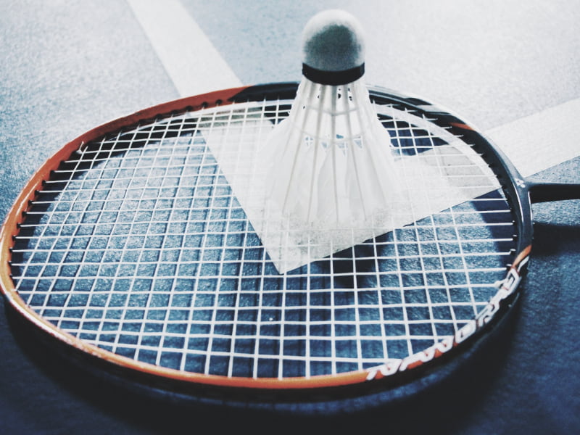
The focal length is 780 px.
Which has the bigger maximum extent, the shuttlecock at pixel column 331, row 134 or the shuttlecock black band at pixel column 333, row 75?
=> The shuttlecock
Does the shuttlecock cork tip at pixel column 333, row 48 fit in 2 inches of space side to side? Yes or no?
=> Yes
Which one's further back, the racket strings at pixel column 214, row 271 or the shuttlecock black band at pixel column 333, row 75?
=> The racket strings
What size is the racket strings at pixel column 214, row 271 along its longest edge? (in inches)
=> 9.0 inches
